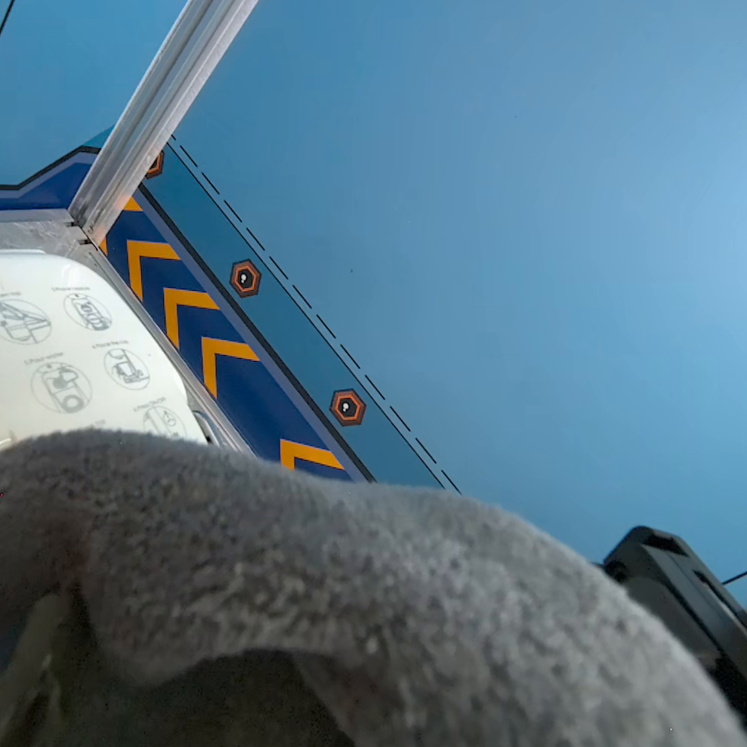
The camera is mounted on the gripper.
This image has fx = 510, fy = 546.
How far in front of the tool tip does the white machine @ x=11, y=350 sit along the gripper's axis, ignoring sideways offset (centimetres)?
11.6 cm
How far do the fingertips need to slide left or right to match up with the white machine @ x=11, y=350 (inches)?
Left by 4.8 in
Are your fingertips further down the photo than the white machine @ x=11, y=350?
Yes
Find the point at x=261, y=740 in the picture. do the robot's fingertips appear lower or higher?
Higher
